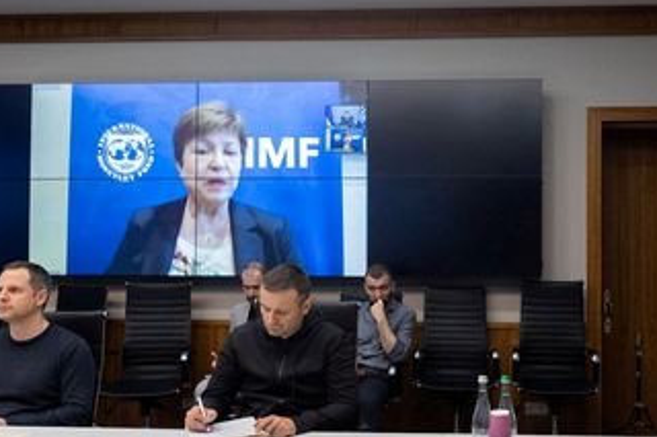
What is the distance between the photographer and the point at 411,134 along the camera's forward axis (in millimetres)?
5416

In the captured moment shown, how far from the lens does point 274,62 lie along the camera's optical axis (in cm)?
581

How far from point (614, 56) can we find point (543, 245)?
4.47 ft

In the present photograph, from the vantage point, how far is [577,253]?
5405mm

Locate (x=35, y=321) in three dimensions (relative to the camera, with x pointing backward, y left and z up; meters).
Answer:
(-3.10, 1.08, -0.39)

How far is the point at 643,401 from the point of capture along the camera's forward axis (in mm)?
5575

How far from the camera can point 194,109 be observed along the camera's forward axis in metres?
5.69

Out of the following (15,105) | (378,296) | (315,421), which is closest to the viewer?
(315,421)

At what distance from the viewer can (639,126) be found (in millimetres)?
5710

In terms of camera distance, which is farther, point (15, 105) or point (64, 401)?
point (15, 105)

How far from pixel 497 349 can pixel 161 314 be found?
2225mm

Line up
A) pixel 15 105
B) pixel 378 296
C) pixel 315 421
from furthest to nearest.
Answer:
pixel 15 105 > pixel 378 296 > pixel 315 421

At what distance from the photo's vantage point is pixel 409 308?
16.6 ft

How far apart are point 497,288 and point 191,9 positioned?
9.23ft

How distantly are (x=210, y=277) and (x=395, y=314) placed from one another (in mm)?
1360

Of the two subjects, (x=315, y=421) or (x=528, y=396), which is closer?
(x=315, y=421)

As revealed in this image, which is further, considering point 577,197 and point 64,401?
point 577,197

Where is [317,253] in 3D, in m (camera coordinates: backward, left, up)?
(-5.47, 0.06, -0.25)

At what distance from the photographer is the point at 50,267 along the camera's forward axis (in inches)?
226

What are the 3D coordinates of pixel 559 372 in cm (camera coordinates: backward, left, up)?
(-487, -143, -96)

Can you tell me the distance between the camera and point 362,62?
226 inches

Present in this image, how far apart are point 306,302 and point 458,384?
6.81 ft

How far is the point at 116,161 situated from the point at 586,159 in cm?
319
